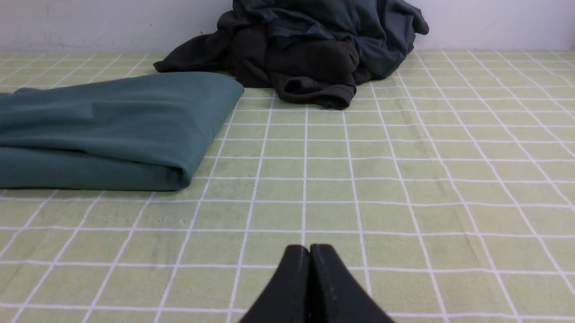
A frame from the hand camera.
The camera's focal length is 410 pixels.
- depth at the surface at (33,272): 12.1 inches.
- distant one of the surface at (319,291), the surface at (307,58): The surface at (307,58).
- the surface at (307,58) ↔ the surface at (120,99) distance: 9.7 inches.
- range to the surface at (444,34): 28.3 inches.
- distance from the surface at (444,34) to the surface at (224,150): 19.0 inches.
- lens-to-surface at (405,141) distance: 18.3 inches.
- the surface at (224,150) depth: 17.8 inches.
- range to the surface at (120,99): 17.8 inches.
